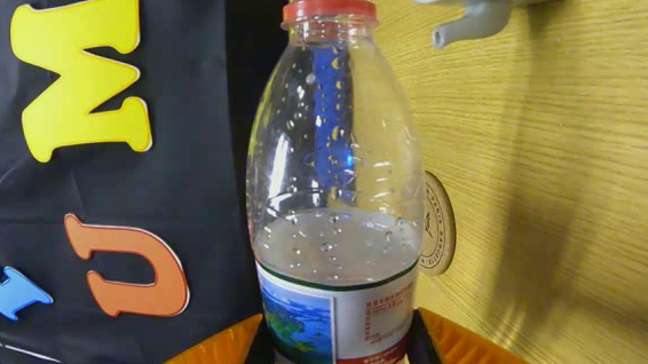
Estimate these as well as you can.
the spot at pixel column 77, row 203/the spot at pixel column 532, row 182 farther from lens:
spot at pixel column 77, row 203
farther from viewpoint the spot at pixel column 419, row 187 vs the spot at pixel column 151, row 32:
spot at pixel column 151, row 32
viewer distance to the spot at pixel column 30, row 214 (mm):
640
